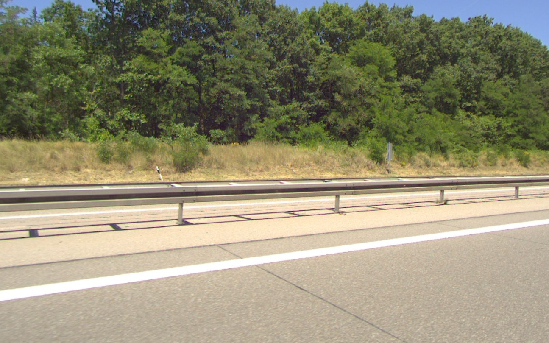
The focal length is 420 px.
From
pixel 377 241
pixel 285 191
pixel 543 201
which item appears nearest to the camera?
pixel 377 241

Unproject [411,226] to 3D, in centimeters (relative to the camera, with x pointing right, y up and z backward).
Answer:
(261, -100, -822)

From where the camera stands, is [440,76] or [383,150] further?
[440,76]

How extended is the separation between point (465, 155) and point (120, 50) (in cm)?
3936

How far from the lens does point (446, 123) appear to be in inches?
1951

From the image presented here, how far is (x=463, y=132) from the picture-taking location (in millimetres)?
50662

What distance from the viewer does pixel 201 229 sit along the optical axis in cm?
736

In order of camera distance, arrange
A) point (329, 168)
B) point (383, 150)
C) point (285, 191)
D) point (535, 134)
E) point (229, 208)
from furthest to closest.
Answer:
point (535, 134) > point (383, 150) > point (329, 168) > point (229, 208) > point (285, 191)

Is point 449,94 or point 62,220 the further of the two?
point 449,94

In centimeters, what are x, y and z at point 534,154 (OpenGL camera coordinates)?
(3407, 221, -5635)

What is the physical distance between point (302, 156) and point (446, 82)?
36.8 metres

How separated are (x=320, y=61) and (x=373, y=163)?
17.8 m

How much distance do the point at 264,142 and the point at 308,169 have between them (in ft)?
14.5

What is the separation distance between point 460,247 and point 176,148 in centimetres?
2607

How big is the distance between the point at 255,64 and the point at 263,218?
3386cm

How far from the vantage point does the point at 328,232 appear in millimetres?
7249

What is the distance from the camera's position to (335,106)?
172ft

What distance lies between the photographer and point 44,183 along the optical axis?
710 centimetres

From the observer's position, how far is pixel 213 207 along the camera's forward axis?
33.6ft

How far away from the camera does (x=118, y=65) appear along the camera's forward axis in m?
39.5

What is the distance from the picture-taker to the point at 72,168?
2535 centimetres

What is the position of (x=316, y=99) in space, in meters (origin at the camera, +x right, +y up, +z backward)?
(4.76, 8.05, -48.20)

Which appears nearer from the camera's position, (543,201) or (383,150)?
(543,201)
